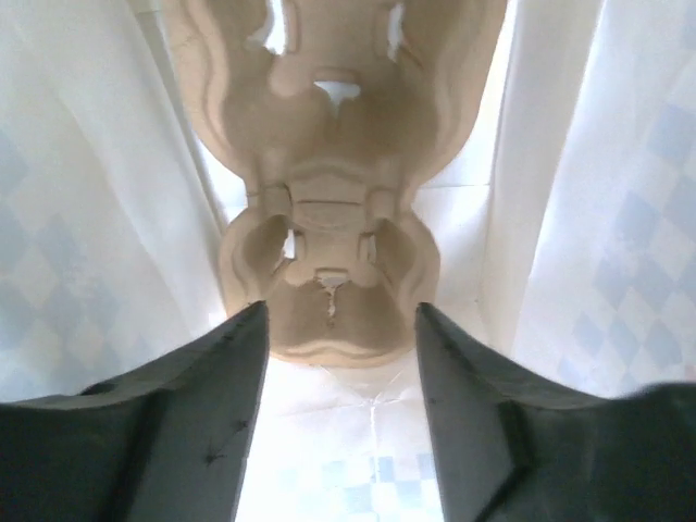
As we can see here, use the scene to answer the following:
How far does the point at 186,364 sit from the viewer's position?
0.09 meters

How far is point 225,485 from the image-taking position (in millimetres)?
102

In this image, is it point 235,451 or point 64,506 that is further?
point 235,451

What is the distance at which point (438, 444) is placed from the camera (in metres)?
0.11

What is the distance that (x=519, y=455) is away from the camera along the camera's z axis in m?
0.06

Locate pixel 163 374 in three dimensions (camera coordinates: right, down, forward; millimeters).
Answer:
(-38, 23, 84)

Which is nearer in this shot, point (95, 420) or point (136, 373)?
point (95, 420)

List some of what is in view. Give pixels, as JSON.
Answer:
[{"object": "pulp cup carrier", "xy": [332, 216]}]

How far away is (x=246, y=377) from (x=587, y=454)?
0.307 ft

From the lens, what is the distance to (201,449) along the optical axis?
0.09m

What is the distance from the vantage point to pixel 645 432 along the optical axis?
1.40 inches

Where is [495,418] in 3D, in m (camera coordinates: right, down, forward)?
(0.021, 0.024, 0.063)

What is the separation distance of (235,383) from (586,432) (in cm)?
8.7

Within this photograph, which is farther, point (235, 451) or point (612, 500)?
point (235, 451)

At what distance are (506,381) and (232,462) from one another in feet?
0.23

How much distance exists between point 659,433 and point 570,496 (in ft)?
0.06

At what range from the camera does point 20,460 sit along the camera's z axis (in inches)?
1.79

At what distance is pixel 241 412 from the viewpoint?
11.6 centimetres
